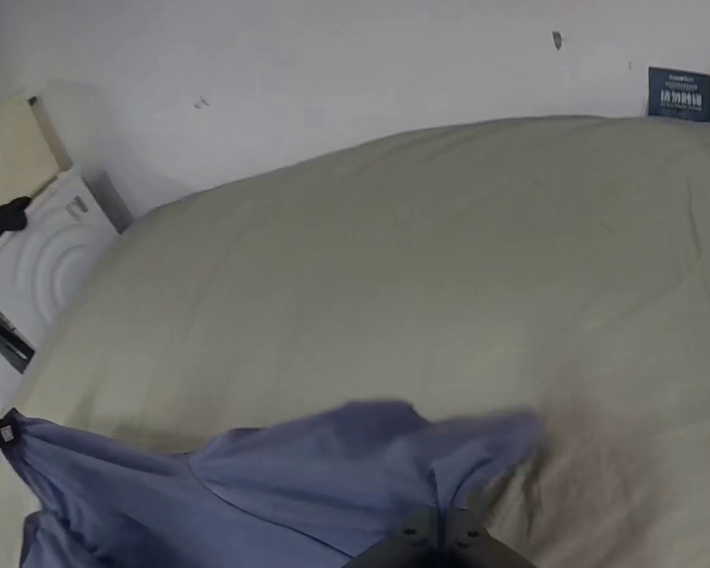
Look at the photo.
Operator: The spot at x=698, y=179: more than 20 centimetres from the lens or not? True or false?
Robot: true
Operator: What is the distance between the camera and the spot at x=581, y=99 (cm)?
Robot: 69.5
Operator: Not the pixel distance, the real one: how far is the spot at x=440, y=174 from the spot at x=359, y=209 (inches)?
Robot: 5.6
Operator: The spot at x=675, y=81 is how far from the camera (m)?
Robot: 0.557
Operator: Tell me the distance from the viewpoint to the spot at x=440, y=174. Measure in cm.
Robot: 57.6
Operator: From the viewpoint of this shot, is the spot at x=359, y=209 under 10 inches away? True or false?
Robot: false
